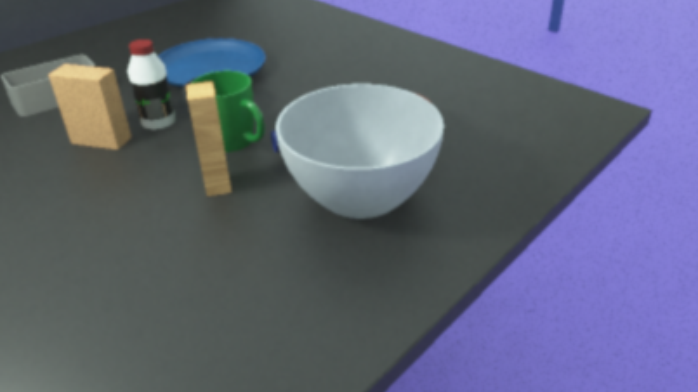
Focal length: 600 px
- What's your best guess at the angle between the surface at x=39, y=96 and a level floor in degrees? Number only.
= 90
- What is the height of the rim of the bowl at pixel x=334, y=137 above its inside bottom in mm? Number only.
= 102
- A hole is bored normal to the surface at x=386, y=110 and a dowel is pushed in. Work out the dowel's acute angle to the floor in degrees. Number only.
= 14
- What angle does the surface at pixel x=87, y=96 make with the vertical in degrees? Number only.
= 0
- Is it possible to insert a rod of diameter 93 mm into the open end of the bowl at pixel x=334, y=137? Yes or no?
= Yes
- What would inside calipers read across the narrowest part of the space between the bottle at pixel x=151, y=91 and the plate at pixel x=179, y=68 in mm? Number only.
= 56
